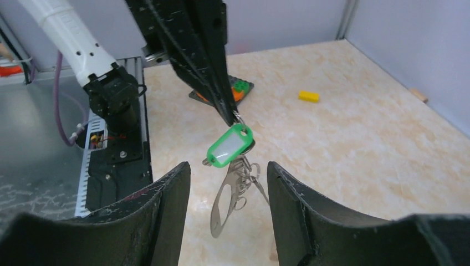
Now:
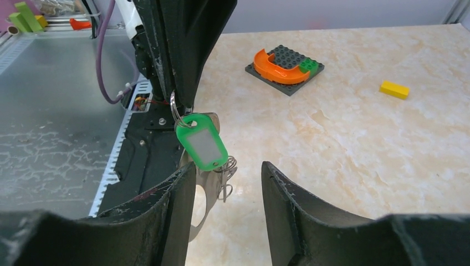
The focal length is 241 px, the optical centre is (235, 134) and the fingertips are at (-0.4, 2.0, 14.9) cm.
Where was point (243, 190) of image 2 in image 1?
[207, 198]
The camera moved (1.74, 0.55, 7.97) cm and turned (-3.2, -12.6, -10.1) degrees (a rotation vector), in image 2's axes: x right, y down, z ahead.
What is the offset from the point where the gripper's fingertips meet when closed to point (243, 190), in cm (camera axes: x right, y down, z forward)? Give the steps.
Same point in image 1: (207, 198)
Lens distortion: small
Without the rotation = (207, 198) rotated by (3.2, 12.6, 10.1) degrees = (251, 182)
Shift in x = 251 - 243 = 8 px, too small to triangulate
Estimated depth ≈ 36.5 cm
Right of the camera = (x - centre x) * depth / focal length = (243 - 235) * 36.5 / 241 = 1.2 cm
Down from the camera = (y - centre y) * depth / focal length = (190 - 134) * 36.5 / 241 = 8.5 cm
Offset = (right, down, depth) - fingertips = (1.2, 8.5, 36.5) - (-0.4, 2.0, 14.9) = (1.6, 6.5, 21.6) cm
If I closed now, would that point be between the fingertips? no
